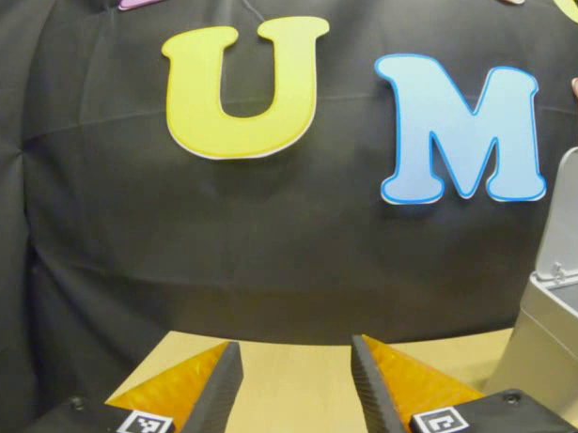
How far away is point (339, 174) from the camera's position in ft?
1.76

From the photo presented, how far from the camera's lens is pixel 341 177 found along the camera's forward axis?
539mm

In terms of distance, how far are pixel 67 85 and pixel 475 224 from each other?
1015mm

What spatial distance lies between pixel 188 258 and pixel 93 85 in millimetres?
519

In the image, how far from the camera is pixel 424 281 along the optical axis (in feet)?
1.87

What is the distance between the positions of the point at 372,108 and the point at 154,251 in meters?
0.55

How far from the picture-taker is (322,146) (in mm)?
530

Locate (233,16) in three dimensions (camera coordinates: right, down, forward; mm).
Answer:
(-117, -470, 487)

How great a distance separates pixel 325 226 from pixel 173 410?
19.37 inches

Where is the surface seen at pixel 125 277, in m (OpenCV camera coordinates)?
(-0.392, 0.168, 0.633)

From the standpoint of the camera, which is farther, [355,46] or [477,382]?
[355,46]

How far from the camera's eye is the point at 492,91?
0.44 m

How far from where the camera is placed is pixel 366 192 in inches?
21.26

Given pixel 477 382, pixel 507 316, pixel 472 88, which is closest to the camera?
pixel 477 382

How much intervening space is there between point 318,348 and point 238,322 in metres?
0.19

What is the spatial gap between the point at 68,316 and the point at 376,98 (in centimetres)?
103.6

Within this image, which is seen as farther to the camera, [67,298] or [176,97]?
[67,298]

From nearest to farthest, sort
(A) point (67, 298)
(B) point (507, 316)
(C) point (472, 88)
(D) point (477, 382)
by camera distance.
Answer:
(D) point (477, 382) < (C) point (472, 88) < (B) point (507, 316) < (A) point (67, 298)

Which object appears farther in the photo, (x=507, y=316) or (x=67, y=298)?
(x=67, y=298)

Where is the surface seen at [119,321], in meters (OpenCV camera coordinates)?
(-0.455, 0.324, 0.673)

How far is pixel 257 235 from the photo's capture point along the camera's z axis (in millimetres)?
575

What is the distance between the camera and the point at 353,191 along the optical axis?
54.2 cm

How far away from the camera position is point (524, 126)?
0.43 meters
